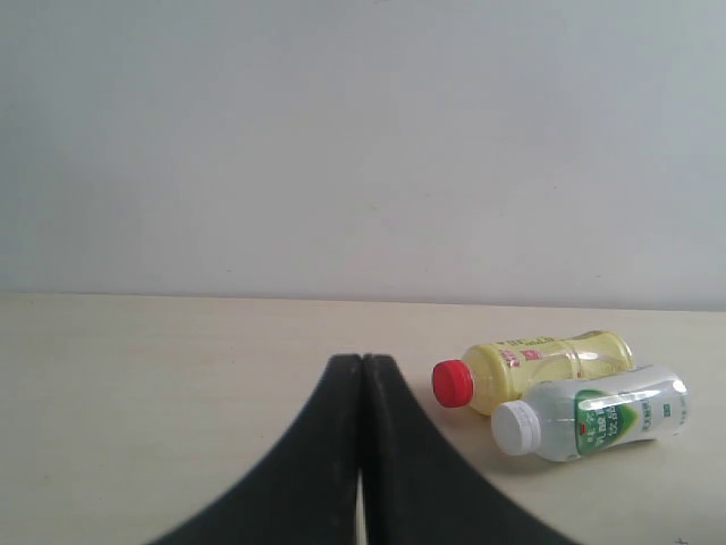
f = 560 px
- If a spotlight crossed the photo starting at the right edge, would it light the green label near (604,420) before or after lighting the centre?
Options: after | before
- before
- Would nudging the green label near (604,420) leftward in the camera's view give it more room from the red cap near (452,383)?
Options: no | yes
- no
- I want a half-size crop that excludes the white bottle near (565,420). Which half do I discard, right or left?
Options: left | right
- right
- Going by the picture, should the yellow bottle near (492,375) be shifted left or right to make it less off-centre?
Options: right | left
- left
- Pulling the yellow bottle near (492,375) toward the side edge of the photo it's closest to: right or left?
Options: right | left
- right
